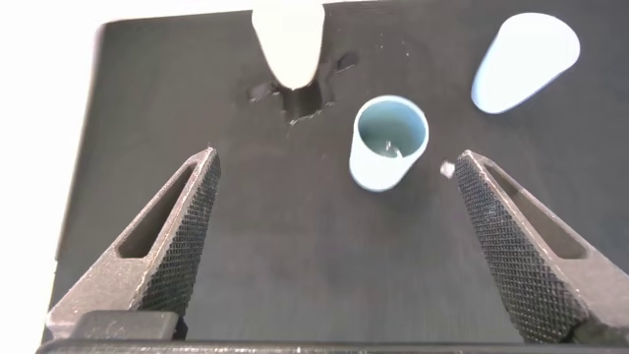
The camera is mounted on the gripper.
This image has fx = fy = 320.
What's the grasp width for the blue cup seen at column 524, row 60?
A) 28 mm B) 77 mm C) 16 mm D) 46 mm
B

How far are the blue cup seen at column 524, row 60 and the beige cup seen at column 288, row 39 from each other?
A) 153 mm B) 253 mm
B

